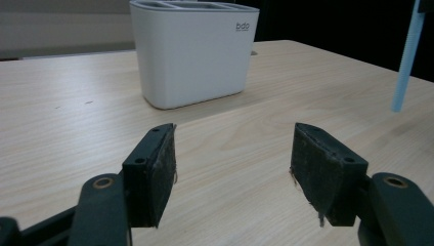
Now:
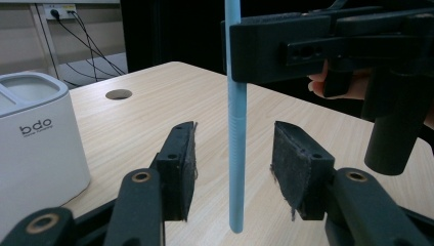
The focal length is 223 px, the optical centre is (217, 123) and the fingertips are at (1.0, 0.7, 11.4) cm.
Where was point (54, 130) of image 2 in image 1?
[246, 34]
